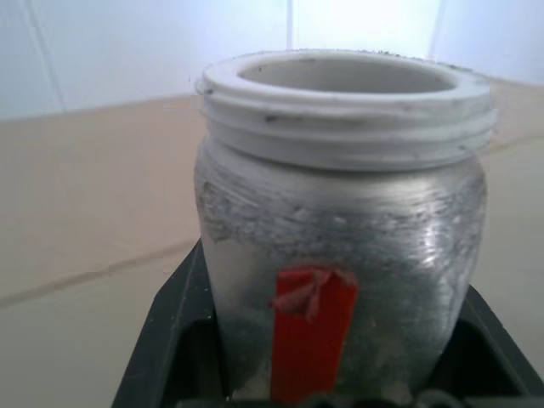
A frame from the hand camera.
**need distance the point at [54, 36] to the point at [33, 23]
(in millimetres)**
27 millimeters.

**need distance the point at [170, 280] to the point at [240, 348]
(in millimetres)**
20 millimeters.

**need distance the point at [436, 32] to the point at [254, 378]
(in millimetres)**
949 millimeters.

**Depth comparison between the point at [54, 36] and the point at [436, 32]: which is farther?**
The point at [436, 32].

